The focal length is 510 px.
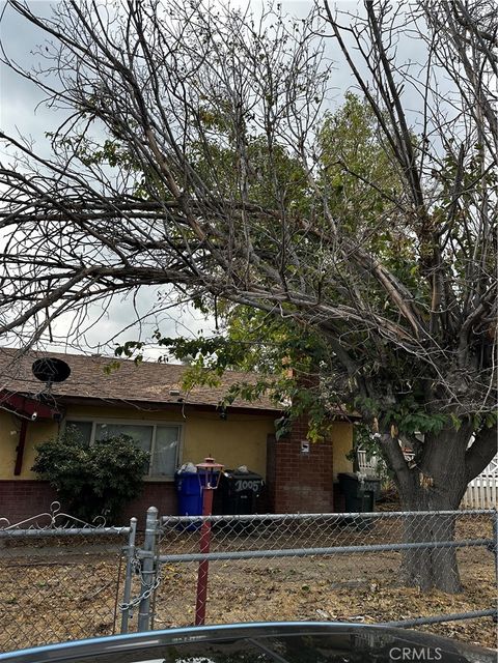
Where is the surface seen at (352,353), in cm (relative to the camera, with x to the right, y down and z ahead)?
(132, 28, 648)

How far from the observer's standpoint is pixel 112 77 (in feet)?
17.5

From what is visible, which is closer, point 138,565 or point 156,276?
point 138,565

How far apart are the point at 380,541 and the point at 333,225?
6.89m

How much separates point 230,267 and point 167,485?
284 inches

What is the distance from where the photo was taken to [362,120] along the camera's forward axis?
862 centimetres

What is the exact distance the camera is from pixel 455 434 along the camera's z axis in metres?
5.91

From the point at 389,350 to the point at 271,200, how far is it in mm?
2344

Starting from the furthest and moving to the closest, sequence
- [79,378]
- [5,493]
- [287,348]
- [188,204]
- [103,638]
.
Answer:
[79,378], [5,493], [287,348], [188,204], [103,638]

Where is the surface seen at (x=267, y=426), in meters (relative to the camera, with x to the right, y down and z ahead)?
(0.44, 2.28, 12.24)

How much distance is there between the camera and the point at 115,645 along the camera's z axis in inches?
63.9

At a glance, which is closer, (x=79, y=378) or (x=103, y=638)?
(x=103, y=638)

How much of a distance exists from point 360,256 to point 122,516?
23.6 feet

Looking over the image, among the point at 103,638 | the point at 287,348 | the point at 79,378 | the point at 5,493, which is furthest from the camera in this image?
the point at 79,378

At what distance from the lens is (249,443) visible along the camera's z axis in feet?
39.4

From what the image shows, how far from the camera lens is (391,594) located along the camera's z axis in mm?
5703

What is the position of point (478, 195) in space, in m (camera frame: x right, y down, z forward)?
(2.72, -1.61, 6.02)

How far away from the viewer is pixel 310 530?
419 inches

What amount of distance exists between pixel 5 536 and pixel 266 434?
31.4 feet

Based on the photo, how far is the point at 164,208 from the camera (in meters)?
5.29

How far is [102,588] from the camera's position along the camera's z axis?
5656mm

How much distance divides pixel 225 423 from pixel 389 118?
760 centimetres

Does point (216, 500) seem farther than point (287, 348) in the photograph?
Yes
